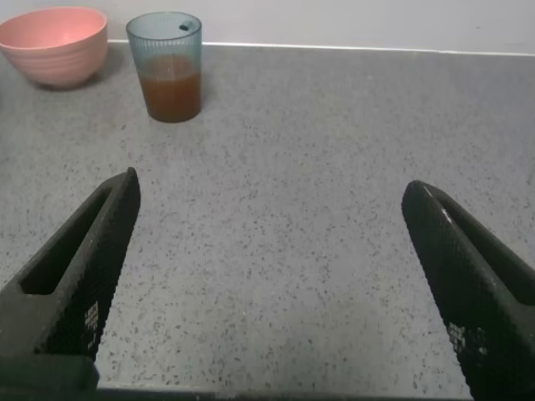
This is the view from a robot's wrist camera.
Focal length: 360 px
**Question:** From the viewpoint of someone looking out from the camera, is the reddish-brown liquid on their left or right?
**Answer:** left

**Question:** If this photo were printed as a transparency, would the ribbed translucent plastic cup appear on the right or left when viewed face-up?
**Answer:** left

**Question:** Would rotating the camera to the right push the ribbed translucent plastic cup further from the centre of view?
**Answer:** yes

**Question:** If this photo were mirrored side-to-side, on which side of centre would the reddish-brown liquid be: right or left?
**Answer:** right

